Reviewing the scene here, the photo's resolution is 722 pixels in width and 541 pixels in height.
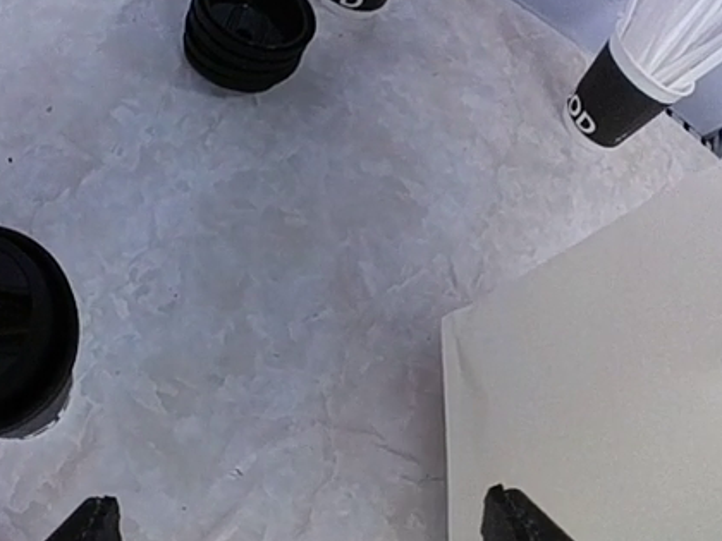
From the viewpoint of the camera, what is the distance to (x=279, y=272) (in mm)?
381

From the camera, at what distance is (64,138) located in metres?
0.366

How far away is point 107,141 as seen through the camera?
376 mm

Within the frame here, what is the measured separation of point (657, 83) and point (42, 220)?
467 millimetres

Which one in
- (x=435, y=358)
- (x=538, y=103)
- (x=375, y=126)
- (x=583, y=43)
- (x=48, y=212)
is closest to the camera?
(x=48, y=212)

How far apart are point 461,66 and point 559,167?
4.96 inches

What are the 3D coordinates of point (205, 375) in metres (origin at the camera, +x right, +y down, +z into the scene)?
(-0.088, 0.061, 0.339)

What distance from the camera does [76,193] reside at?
0.355 metres

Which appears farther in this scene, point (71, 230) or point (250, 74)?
point (250, 74)

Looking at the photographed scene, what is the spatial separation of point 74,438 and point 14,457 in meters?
0.036

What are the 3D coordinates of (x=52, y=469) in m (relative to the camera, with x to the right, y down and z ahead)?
(-0.163, 0.111, 0.287)

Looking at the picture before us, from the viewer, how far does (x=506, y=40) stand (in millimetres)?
565

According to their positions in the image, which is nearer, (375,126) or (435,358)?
(435,358)

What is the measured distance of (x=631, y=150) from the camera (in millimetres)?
560

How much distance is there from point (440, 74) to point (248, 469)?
0.361 meters

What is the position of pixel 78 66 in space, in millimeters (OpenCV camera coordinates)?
(-205, -149, 393)

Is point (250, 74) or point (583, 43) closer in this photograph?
point (250, 74)

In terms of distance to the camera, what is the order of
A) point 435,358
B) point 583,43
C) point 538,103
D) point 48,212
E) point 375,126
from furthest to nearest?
point 583,43, point 538,103, point 375,126, point 435,358, point 48,212

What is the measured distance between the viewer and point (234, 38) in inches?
14.55

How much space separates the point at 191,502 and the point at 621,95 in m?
0.445

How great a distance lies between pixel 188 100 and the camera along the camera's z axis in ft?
1.349

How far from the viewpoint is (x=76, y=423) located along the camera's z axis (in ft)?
0.991

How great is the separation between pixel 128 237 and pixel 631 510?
310 mm
